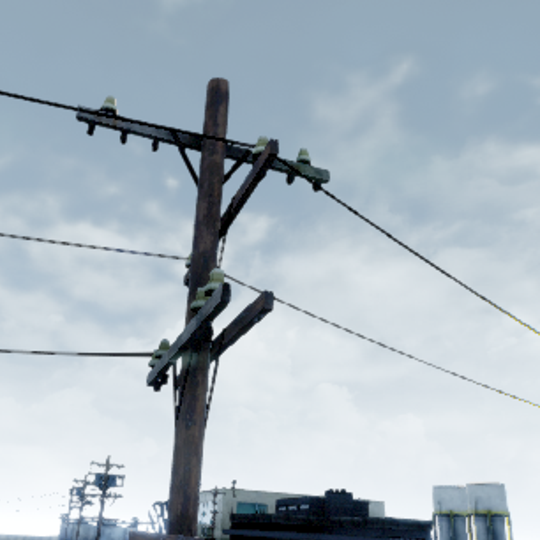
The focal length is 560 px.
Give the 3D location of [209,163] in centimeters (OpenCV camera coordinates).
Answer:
(-54, -88, 486)

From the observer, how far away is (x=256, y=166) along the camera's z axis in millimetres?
4011

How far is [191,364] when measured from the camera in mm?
4085

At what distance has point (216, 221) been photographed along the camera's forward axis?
466cm

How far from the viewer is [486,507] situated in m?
62.4

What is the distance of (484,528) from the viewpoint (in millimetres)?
61984

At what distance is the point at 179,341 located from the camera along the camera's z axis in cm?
412

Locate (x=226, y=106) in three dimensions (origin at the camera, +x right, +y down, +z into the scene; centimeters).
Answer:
(-41, -144, 520)

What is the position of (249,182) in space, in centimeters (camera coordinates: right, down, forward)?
(-17, -61, 411)

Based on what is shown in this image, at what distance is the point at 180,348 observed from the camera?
4.07m

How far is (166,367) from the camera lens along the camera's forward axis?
456 centimetres

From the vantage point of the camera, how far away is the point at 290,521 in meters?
40.0
